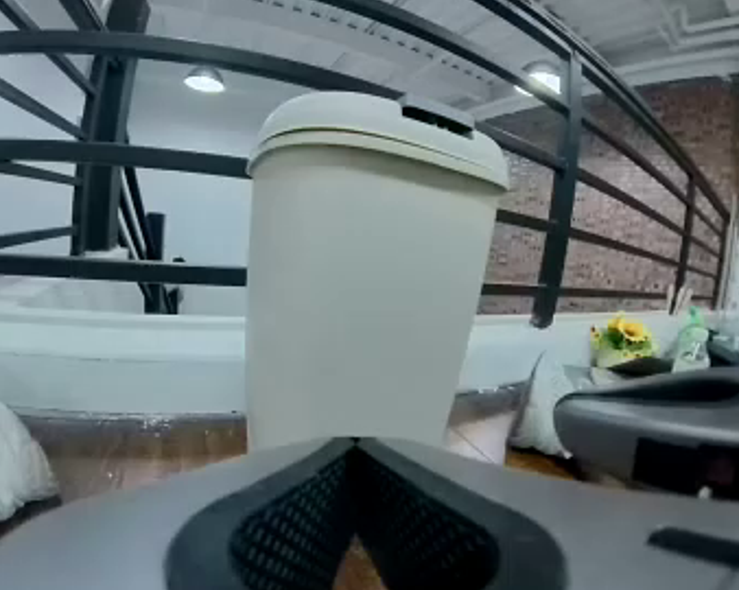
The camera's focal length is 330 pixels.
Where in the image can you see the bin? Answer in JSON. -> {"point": [368, 282]}
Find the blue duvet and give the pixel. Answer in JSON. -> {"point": null}
